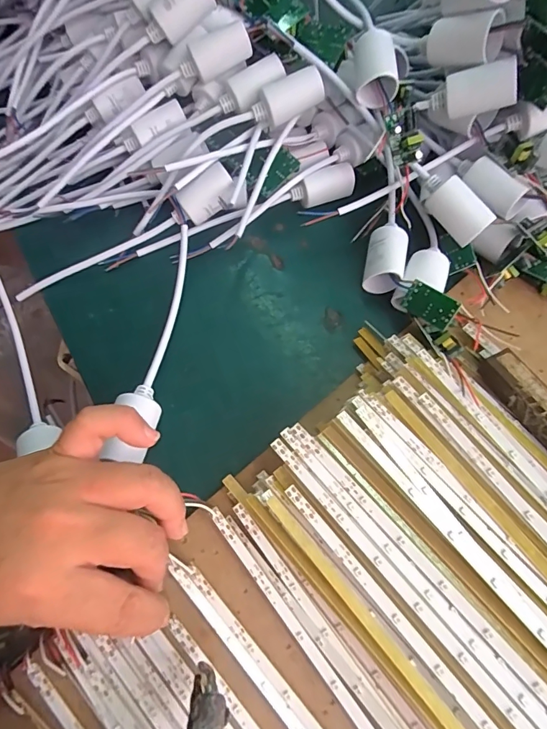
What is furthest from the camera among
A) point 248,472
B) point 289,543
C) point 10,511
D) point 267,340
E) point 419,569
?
point 267,340

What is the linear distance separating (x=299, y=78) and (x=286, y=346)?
0.19 meters

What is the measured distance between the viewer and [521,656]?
185 millimetres

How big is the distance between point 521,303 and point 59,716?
36.6cm

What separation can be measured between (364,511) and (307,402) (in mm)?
87

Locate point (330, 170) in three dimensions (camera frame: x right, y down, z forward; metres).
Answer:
(0.046, -0.156, 0.346)

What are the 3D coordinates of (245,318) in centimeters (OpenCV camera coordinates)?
(-2.0, -3.3, 31.3)

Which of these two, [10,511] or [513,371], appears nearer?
[10,511]

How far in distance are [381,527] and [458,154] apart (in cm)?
27.2

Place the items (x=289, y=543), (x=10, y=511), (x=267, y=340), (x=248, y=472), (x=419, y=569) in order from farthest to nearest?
(x=267, y=340)
(x=248, y=472)
(x=289, y=543)
(x=419, y=569)
(x=10, y=511)

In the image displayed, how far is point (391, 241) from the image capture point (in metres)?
0.30

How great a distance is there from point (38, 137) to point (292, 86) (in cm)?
22.6

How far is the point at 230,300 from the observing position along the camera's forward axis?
32.1cm

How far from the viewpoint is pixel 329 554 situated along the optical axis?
0.22 meters

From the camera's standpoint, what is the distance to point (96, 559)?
0.605 ft

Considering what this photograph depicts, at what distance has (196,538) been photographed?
240 mm

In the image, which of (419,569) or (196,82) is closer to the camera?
(419,569)

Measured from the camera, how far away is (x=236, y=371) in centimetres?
29.4

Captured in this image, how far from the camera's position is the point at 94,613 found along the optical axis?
176 millimetres

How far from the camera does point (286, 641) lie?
21.8cm

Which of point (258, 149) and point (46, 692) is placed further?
point (258, 149)

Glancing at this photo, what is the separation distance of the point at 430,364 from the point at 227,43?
26.6 centimetres

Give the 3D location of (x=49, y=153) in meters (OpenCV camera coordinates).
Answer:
(-0.195, -0.184, 0.374)
